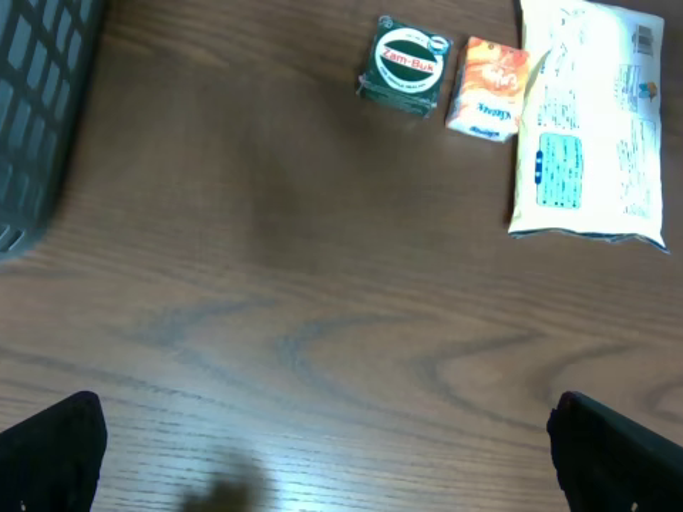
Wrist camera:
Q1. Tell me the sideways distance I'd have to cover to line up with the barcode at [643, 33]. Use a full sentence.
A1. The sideways correction needed to align the end effector with the barcode at [643, 33] is 26.5 cm to the right.

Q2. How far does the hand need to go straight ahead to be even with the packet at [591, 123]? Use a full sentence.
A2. The packet at [591, 123] lies ahead of the gripper tips, along the gripper axis, by 30.4 cm.

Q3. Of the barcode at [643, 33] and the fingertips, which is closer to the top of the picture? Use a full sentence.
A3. The barcode at [643, 33] is closer to the top edge than the fingertips.

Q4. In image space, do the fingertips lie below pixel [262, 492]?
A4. No.

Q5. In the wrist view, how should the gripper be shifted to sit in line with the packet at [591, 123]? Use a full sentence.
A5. Getting the TCP in line with the packet at [591, 123] takes 21.2 cm to the right and 0.8 cm up.

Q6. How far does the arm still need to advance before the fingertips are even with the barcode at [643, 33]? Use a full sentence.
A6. Ignoring sideways offset, the barcode at [643, 33] is ahead of the fingertips along the tool axis by 35.1 cm.

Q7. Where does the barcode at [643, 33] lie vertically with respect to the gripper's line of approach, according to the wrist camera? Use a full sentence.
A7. The vertical component of the barcode at [643, 33]'s offset from the gripper axis, in the wrist image, is 7.2 cm up.

